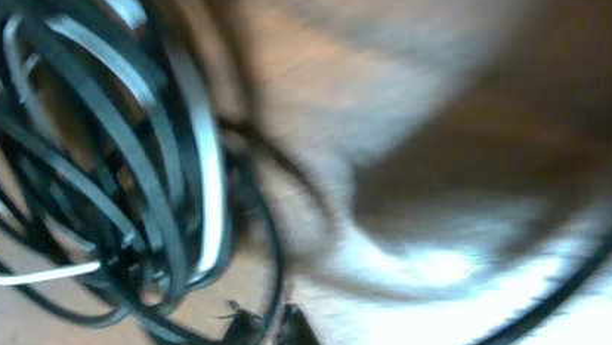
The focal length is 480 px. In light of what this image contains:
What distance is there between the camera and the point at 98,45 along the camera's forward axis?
10.5 centimetres

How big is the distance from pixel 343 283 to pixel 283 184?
28 mm

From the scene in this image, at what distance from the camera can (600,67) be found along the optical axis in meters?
0.07

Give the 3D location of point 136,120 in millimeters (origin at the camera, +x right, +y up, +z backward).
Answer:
(-44, 13, -121)

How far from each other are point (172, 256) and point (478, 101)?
0.258 ft

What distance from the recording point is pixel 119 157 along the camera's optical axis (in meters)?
0.13

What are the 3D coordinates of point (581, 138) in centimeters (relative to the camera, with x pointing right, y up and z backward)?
(4.2, 0.5, -7.8)

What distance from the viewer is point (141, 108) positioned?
0.398ft

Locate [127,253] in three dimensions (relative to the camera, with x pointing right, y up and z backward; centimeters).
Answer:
(-5.2, -2.4, -13.4)

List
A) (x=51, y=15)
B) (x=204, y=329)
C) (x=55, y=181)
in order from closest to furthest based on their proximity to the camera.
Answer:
(x=51, y=15) < (x=55, y=181) < (x=204, y=329)

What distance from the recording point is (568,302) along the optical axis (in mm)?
91

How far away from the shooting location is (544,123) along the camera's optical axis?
0.08 metres

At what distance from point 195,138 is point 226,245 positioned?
0.03 metres

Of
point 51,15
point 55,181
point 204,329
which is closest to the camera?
point 51,15

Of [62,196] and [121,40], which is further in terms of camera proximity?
[62,196]

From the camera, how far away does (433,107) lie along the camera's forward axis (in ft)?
0.29

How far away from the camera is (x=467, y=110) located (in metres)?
0.09

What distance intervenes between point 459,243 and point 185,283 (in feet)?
0.23

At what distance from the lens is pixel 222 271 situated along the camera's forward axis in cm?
13.2

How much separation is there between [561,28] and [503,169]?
24 millimetres

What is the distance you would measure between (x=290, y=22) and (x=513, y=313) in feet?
0.23
